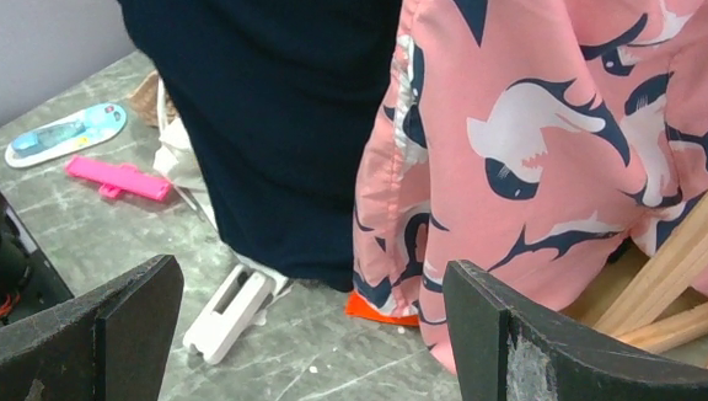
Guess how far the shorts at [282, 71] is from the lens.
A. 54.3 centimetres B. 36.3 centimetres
B

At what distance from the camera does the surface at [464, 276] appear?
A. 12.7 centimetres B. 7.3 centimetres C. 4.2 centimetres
A

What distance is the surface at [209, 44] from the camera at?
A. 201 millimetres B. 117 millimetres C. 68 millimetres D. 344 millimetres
D

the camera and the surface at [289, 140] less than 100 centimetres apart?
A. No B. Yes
B

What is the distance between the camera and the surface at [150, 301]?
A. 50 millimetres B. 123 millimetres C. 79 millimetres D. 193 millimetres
B

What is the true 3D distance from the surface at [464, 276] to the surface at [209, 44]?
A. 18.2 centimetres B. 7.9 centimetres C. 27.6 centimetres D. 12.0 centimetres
C

